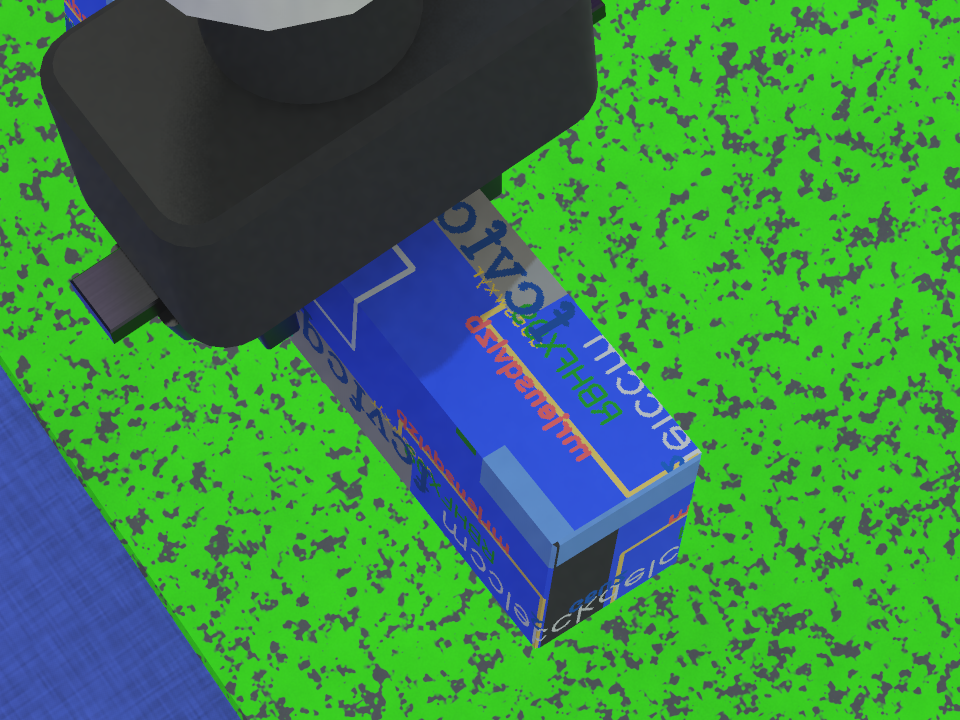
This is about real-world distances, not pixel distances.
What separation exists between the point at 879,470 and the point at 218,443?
0.21 meters

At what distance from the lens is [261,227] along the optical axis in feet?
2.22

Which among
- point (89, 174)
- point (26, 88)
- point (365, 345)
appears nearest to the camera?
point (89, 174)

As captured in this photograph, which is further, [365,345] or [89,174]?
[365,345]

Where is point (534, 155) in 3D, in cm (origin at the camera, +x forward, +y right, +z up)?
(109.0, 1.7, 6.5)

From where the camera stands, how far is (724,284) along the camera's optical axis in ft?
3.58

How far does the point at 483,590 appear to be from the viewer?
109.7cm

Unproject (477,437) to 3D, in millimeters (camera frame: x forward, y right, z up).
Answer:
(724, -1, -16)

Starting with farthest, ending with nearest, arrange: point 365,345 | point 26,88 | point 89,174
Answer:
point 26,88 → point 365,345 → point 89,174

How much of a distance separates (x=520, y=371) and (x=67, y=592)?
1112mm

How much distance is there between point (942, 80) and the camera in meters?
1.09

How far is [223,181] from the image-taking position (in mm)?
672

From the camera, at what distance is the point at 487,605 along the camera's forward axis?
109.7 cm

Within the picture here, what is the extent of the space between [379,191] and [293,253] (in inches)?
0.86

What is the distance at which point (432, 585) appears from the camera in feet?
3.60

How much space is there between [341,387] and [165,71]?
118 mm

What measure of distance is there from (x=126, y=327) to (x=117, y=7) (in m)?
0.07

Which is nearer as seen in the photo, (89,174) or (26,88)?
(89,174)

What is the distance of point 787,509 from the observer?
3.597ft

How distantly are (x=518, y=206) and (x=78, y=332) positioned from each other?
14.7cm

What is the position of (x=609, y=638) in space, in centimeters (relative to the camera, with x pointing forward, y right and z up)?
(109.8, 4.2, -9.0)

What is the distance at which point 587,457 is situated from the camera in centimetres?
72.3
